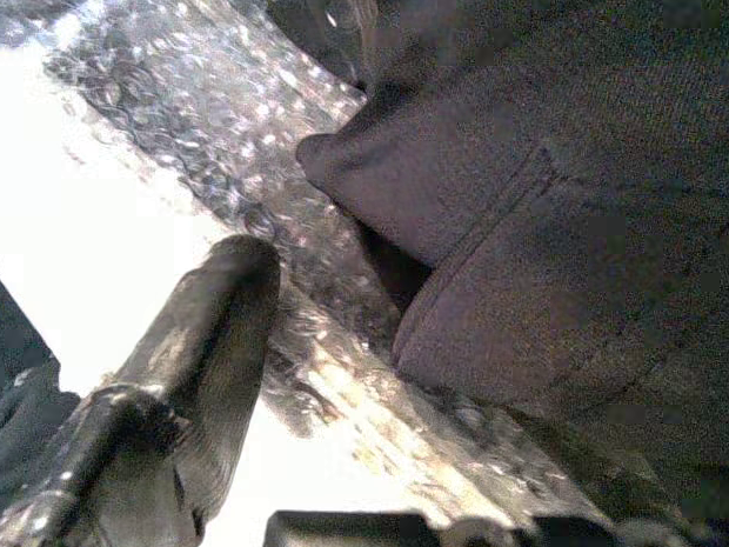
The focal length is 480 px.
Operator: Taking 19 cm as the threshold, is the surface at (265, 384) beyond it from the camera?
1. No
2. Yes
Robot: 1
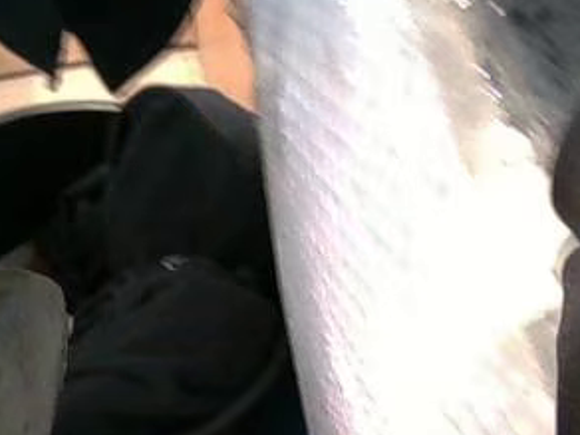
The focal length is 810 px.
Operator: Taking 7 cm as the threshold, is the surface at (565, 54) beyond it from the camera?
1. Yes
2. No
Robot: 1
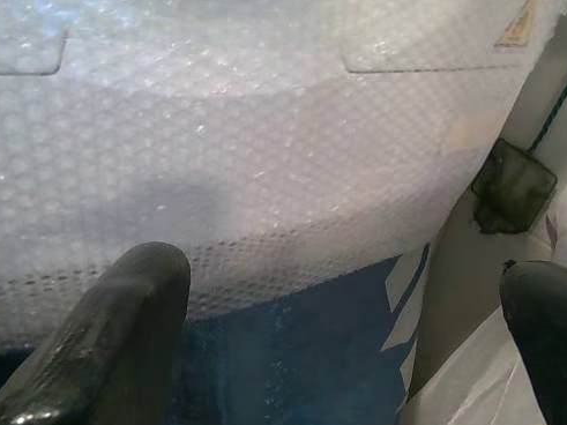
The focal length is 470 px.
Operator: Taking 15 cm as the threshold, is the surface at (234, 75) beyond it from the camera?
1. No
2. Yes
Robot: 2
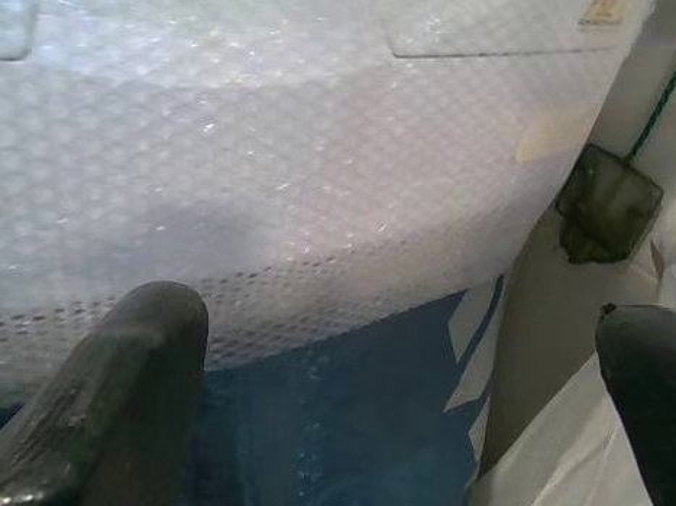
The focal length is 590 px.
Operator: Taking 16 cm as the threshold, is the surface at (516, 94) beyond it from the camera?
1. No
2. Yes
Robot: 2
